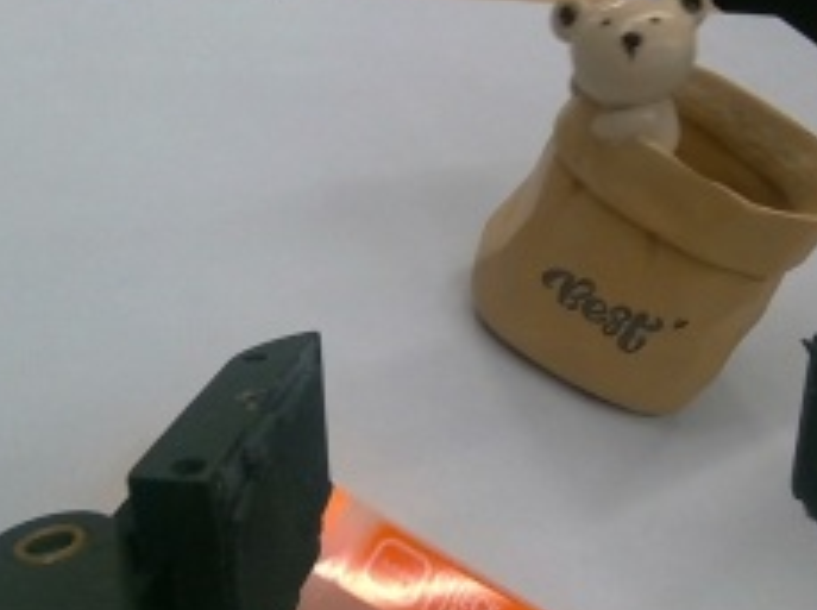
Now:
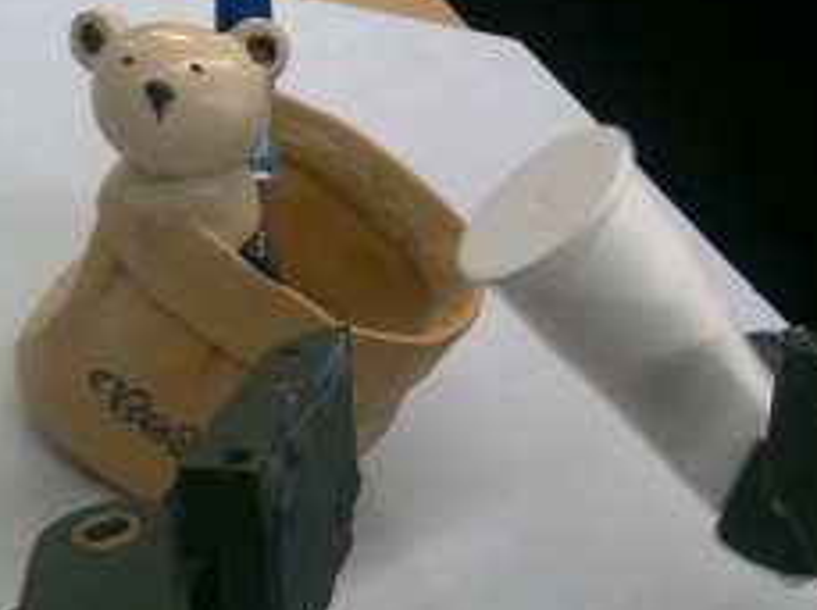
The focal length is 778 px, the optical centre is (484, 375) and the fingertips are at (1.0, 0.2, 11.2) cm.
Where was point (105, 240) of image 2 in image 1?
[563, 165]
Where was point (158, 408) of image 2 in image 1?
[599, 293]
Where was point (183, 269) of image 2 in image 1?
[631, 176]
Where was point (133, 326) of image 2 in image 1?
[585, 228]
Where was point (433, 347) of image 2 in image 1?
out of view
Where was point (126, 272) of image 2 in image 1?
[583, 186]
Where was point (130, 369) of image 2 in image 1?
[579, 264]
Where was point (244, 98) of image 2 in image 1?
[681, 40]
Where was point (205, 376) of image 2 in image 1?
[646, 260]
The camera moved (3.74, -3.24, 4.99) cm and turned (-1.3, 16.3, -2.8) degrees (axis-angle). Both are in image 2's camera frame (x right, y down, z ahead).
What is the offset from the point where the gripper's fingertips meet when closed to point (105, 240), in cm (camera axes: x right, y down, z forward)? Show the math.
In image 1: (563, 165)
Lens distortion: small
With the camera's turn undone = (563, 165) rotated by (1.3, -16.3, 2.8) degrees = (351, 142)
Parallax in x = 351 - 105 = 246 px
Pixels from centre = 351 - 484 = -133 px
Depth = (focal length · move right - pixels from centre · move ahead) / parallax = (778 · 3.74 - (-133) · 4.99) / 246 = (2909.72 - (-663.67)) / 246 = 3573.39 / 246 = 14.5 cm
Right of the camera = (x - centre x) · depth / focal length = (105 - 484) · 14.5 / 778 = -7.1 cm
Down from the camera = (y - centre y) · depth / focal length = (240 - 375) · 14.5 / 778 = -2.5 cm
Offset = (right, down, depth) - fingertips = (-7.1, -2.5, 14.5) - (1.0, 0.2, 11.2) = (-8.1, -2.7, 3.3) cm
Would closing now pinch that exact spot? no
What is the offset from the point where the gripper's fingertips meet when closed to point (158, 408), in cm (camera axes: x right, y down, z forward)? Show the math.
In image 1: (599, 293)
Lens distortion: small
With the camera's turn undone = (599, 293) rotated by (1.3, -16.3, 2.8) degrees = (381, 275)
Parallax in x = 381 - 158 = 223 px
Pixels from centre = 381 - 484 = -103 px
Depth = (focal length · move right - pixels from centre · move ahead) / parallax = (778 · 3.74 - (-103) · 4.99) / 223 = (2909.72 - (-513.97)) / 223 = 3423.69 / 223 = 15.4 cm
Right of the camera = (x - centre x) · depth / focal length = (158 - 484) · 15.4 / 778 = -6.5 cm
Down from the camera = (y - centre y) · depth / focal length = (408 - 375) · 15.4 / 778 = 0.7 cm
Offset = (right, down, depth) - fingertips = (-6.5, 0.7, 15.4) - (1.0, 0.2, 11.2) = (-7.5, 0.5, 4.2) cm
Would closing now pinch that exact spot? no
